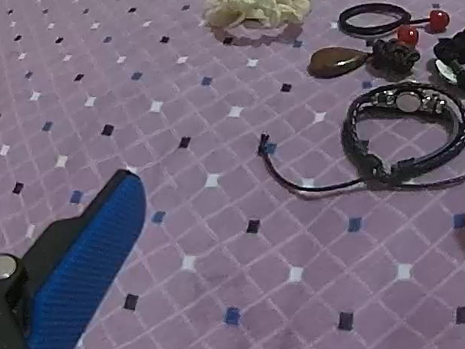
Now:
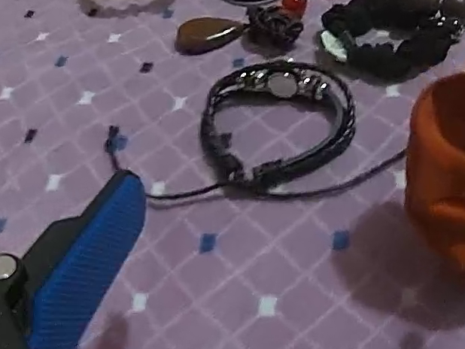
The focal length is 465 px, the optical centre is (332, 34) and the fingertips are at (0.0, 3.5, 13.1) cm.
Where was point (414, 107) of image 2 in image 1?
out of view
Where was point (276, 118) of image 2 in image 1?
[403, 128]
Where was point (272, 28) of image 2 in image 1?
[395, 57]
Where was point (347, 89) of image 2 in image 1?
[461, 104]
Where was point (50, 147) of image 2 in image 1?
[206, 152]
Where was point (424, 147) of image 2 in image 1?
out of view
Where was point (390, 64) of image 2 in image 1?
out of view
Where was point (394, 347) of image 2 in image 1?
out of view
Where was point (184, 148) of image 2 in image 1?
[329, 152]
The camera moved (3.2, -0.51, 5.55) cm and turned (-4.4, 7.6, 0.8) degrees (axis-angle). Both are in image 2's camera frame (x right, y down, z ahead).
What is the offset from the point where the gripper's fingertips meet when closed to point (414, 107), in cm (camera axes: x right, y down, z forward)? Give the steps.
Match in image 1: out of view, so can't triangulate
Depth by eye ≈ 13.6 cm
Right of the camera = (x − centre x) × depth ÷ focal length = (414 − 332) × 13.6 ÷ 465 = 2.4 cm
Down from the camera = (y − centre y) × depth ÷ focal length = (107 − 34) × 13.6 ÷ 465 = 2.1 cm
Offset = (right, down, depth) − fingertips = (2.4, 2.1, 13.6) − (0.0, 3.5, 13.1) = (2.4, -1.4, 0.5) cm
Would closing now pinch that exact spot? maybe
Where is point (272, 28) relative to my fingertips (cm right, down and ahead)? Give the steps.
Match in image 1: (395, 57)
Lens distortion: small
Without the rotation = (395, 57) rotated by (4.4, -7.6, -0.8) degrees = (333, 21)
Shift in x = 333 − 272 = 61 px
Pixels from centre = 333 − 332 = 1 px
Depth = (focal length × move right − pixels from centre × move ahead) ÷ shift = (465 × 3.2 − 1 × 5.55) ÷ 61 = (1488 − 5.55) ÷ 61 = 1482.45 ÷ 61 = 24.3 cm
Right of the camera = (x − centre x) × depth ÷ focal length = (272 − 332) × 24.3 ÷ 465 = -3.1 cm
Down from the camera = (y − centre y) × depth ÷ focal length = (28 − 34) × 24.3 ÷ 465 = -0.3 cm
Offset = (right, down, depth) − fingertips = (-3.1, -0.3, 24.3) − (0.0, 3.5, 13.1) = (-3.1, -3.8, 11.2) cm
Would closing now pinch that exact spot? no
